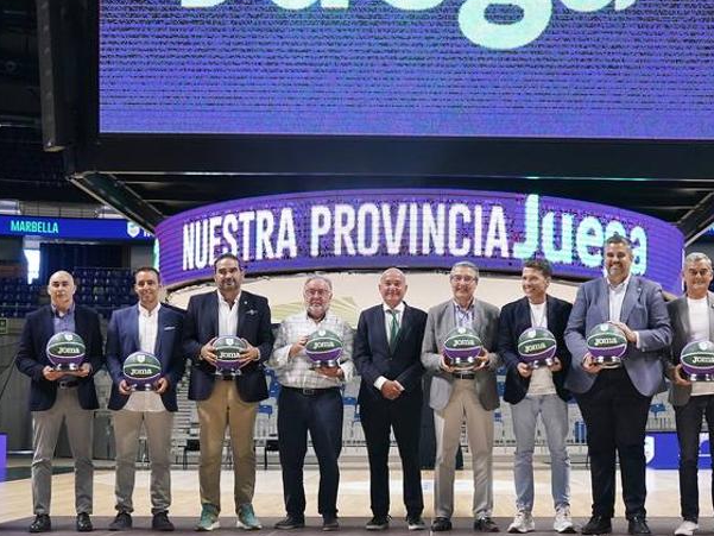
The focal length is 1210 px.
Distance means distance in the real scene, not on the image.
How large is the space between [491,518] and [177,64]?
20.8ft

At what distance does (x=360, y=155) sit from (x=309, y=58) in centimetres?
119

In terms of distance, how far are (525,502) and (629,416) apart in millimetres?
866

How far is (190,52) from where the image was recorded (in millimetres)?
12444

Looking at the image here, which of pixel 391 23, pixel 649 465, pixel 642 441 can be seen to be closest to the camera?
pixel 642 441

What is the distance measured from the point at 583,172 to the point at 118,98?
4.91m

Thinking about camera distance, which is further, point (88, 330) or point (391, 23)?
point (391, 23)

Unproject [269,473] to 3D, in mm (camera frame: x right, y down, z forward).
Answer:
(-1440, 3381, 19895)

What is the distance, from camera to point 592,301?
785 centimetres

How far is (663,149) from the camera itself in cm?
1260

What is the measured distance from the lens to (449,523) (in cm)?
806

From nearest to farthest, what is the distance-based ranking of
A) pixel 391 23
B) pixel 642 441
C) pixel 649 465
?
pixel 642 441 < pixel 391 23 < pixel 649 465

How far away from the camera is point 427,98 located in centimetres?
1255

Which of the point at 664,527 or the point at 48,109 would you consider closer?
the point at 664,527

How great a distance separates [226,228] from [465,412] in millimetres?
7276

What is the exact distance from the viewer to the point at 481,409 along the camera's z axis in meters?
7.96

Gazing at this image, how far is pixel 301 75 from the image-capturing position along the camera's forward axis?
12445 mm

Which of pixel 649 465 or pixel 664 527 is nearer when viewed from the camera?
pixel 664 527

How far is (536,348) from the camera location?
7.65 m

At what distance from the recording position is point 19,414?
31904 mm

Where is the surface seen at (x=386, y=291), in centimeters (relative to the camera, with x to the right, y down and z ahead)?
(20, 16, 813)

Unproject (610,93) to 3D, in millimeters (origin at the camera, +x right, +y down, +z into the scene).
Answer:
(2598, -1792, 12315)

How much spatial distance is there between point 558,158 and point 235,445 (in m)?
5.88
